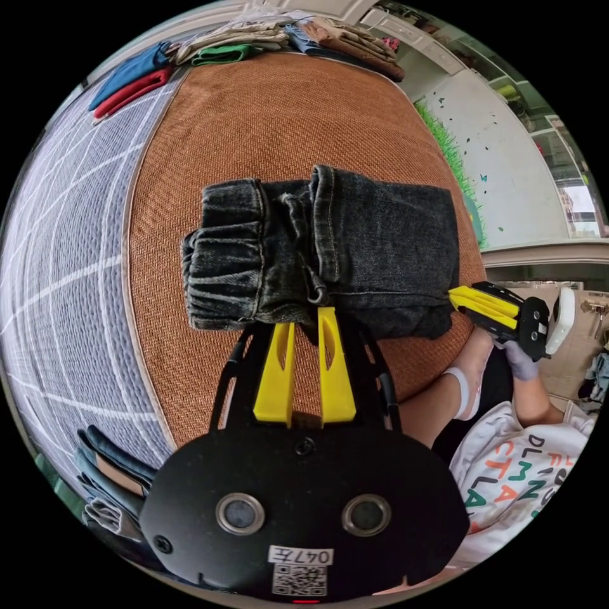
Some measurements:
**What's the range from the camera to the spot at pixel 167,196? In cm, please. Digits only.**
18.6

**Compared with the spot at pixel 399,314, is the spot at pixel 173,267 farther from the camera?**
No.

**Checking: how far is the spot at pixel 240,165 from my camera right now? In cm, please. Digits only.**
21.2

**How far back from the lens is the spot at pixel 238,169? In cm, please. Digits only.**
21.2

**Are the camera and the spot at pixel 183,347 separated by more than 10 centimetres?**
Yes.

